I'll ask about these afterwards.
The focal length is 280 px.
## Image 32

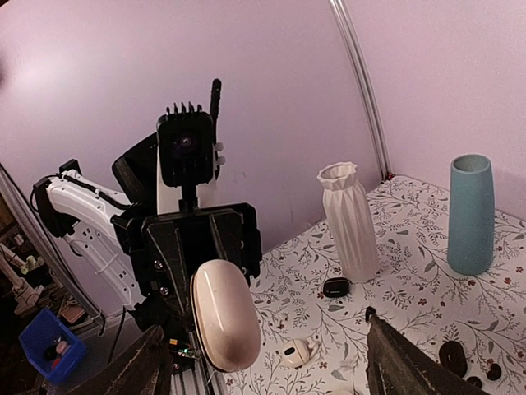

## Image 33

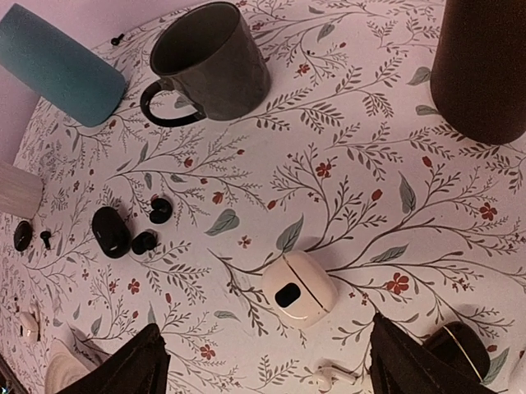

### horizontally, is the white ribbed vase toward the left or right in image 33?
left

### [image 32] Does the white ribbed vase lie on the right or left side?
right

